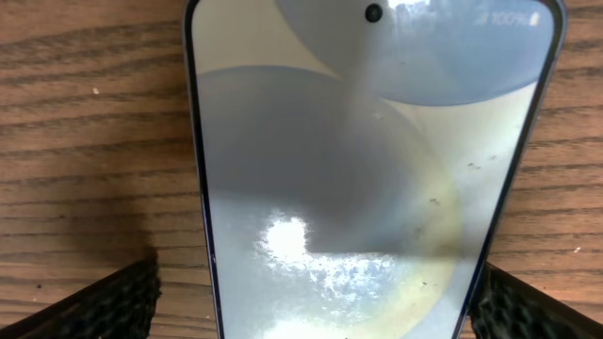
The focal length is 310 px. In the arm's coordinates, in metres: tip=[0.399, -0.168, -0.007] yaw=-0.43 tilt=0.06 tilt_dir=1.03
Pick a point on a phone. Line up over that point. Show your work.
Phone: at (365, 99)
Where the gripper would land: (299, 278)
Offset right in the picture ≈ 0.015 m
Offset up in the picture ≈ 0.056 m
Picture right, in the arm's axes = (cos(yaw), sin(yaw)) = (cos(-0.43), sin(-0.43)) = (0.909, -0.417)
Picture up, in the arm's axes = (-sin(yaw), cos(yaw)) = (0.417, 0.909)
Move = offset right × picture right + offset up × picture up = 0.015 × (0.909, -0.417) + 0.056 × (0.417, 0.909) = (0.037, 0.045) m
Goal = tip + move = (0.399, -0.168) + (0.037, 0.045) = (0.436, -0.123) m
Length of the move = √(0.037² + 0.045²) = 0.058 m
Lined up to begin with (within 0.02 m)? 0.058 ≥ 0.02, so no
